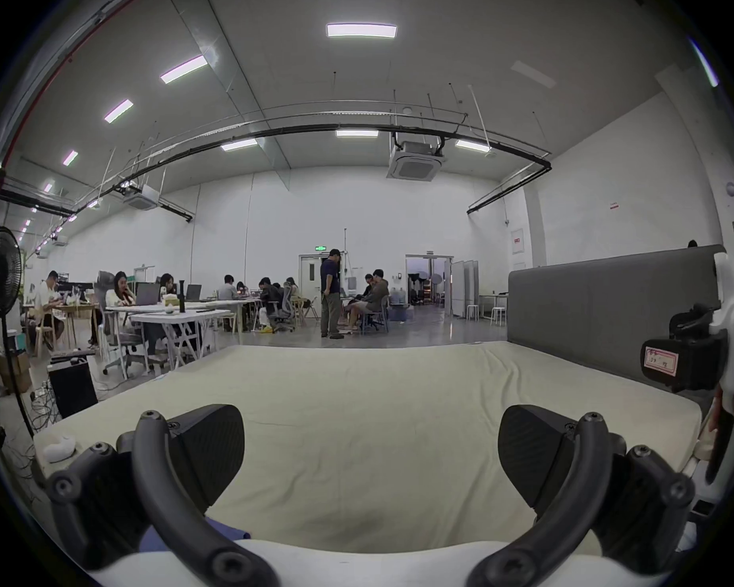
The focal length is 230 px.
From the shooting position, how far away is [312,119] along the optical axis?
456.6 centimetres

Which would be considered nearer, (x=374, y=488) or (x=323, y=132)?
(x=374, y=488)

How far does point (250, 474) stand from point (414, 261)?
26.776 feet

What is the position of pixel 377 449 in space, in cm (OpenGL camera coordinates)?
(2.3, -36.1, -44.4)

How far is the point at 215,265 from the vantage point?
6955mm

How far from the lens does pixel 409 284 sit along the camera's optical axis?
8.00m

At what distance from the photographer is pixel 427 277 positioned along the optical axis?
8.07 meters

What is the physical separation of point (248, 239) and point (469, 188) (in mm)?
8288

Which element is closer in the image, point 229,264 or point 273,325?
point 273,325

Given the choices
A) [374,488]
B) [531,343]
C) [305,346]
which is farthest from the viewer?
[305,346]

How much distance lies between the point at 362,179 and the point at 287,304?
5185mm

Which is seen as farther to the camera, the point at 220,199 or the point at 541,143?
the point at 220,199

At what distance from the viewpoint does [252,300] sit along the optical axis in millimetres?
4212

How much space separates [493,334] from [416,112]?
17.936ft

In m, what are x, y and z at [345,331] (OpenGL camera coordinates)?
(-0.424, -0.757, -4.455)

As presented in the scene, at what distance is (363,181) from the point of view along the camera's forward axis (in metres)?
7.27

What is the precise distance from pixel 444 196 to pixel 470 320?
450.9cm

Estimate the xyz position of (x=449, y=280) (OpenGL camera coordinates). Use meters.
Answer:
(2.826, 0.449, -7.467)

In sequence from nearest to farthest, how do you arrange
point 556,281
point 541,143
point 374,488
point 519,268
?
point 374,488 < point 556,281 < point 541,143 < point 519,268

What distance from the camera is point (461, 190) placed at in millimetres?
7455

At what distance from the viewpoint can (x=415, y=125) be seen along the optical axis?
4.72 m

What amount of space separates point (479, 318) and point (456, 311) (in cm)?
79.6

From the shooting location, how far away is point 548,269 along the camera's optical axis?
3.312 ft
